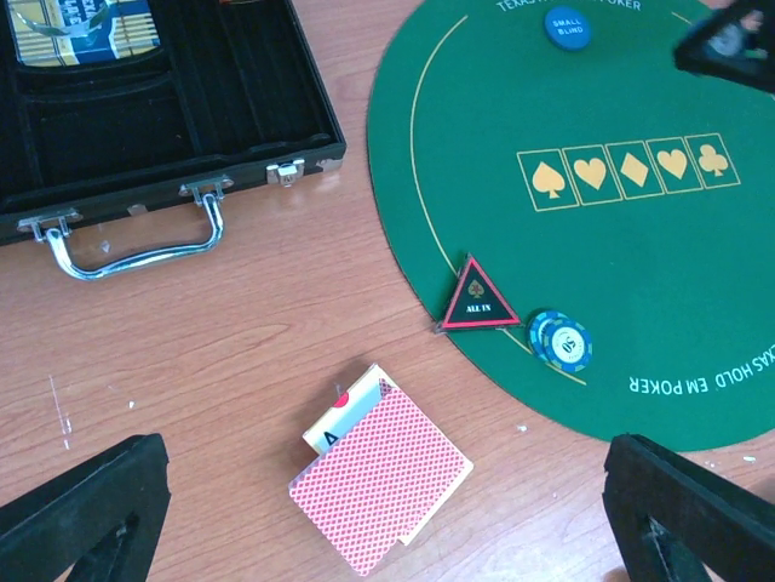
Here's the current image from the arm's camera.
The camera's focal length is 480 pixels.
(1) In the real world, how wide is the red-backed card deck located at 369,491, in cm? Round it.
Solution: 9
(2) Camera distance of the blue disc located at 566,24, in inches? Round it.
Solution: 18
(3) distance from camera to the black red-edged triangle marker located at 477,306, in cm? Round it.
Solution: 34
